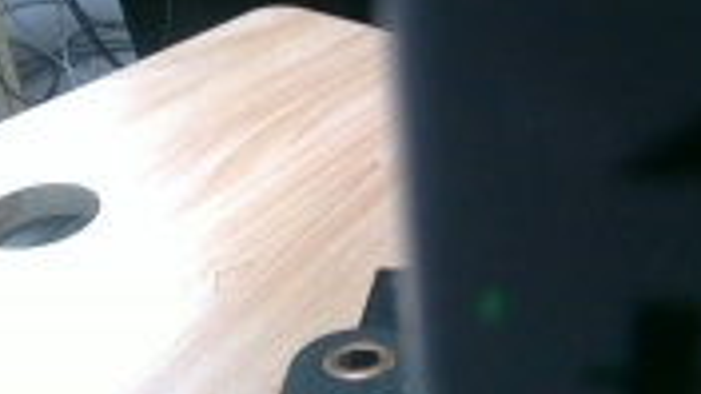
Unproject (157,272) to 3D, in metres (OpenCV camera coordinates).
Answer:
(-0.074, 0.029, 0.360)

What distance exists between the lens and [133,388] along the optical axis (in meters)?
0.307

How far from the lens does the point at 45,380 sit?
0.313 m

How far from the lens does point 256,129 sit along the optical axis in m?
0.455

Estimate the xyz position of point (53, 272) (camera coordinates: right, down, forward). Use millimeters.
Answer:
(-113, 29, 364)

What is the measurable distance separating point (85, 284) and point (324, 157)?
0.414 feet

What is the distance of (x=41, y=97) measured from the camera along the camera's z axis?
5.856 feet

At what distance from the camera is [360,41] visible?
54.5cm

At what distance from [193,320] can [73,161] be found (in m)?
0.137

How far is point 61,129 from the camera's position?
18.19 inches

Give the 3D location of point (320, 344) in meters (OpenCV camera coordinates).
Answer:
(-0.003, 0.015, 0.089)

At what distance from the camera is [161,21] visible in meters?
1.503

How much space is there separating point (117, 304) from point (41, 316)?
0.026m

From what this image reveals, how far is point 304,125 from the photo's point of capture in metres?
0.456

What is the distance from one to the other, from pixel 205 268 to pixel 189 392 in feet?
0.221

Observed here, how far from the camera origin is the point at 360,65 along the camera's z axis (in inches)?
20.28
